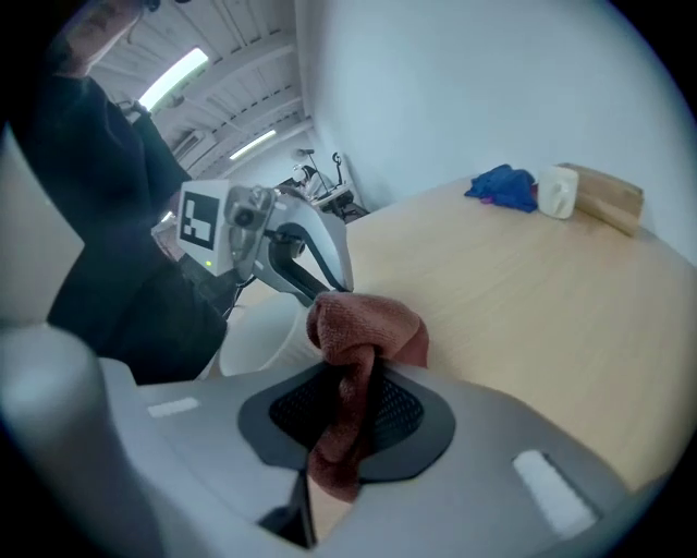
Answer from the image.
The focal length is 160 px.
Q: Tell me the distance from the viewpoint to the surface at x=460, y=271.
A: 0.224 metres
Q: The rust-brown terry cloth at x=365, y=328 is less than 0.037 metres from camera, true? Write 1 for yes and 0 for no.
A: 0
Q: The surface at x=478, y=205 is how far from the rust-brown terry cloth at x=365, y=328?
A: 0.455 metres
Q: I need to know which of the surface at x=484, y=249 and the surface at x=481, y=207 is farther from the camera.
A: The surface at x=481, y=207
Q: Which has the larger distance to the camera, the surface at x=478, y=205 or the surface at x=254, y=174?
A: The surface at x=254, y=174
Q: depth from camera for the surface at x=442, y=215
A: 0.364 metres
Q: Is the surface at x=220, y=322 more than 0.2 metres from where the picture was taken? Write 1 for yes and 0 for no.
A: 1
